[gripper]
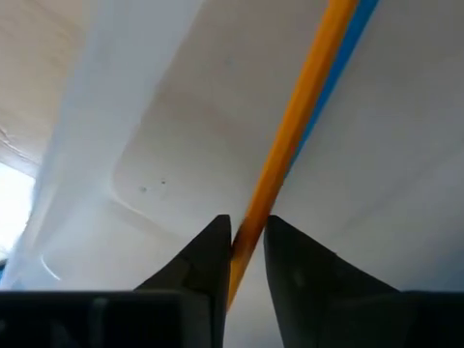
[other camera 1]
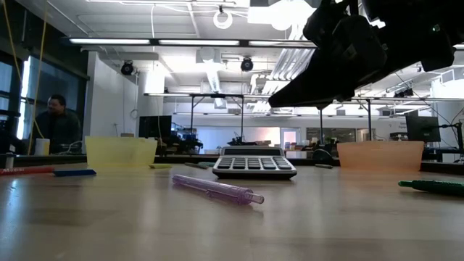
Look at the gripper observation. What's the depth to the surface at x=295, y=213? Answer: about 14.9 centimeters
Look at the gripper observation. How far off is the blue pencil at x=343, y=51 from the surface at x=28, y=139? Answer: about 14.1 centimeters
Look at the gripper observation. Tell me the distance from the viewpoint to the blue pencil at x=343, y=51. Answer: about 10.5 centimeters
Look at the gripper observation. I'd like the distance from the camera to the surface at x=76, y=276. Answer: about 20.4 centimeters
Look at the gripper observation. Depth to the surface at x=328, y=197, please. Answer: about 14.1 centimeters
